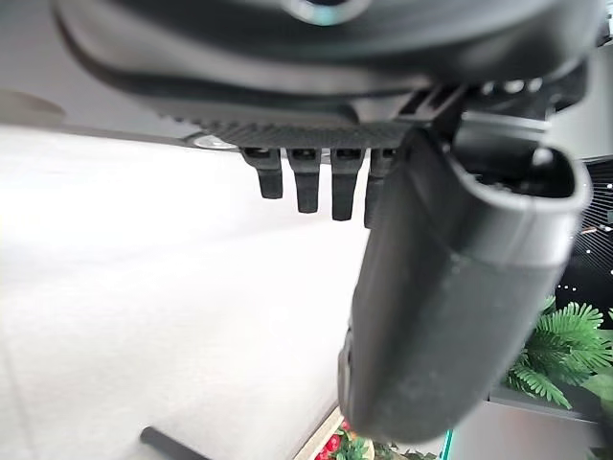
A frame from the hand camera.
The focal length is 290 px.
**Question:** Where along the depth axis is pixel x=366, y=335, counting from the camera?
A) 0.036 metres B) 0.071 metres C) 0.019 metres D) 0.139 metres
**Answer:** B

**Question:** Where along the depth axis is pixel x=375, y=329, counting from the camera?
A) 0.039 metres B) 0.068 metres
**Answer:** B

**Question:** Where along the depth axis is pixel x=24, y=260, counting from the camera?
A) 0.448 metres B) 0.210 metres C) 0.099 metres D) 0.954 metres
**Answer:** A

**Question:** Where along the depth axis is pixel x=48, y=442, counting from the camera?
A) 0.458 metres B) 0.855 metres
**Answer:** A

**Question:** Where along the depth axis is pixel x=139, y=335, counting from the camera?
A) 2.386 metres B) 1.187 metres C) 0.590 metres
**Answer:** C

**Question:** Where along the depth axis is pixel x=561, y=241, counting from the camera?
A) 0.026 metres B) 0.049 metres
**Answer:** B

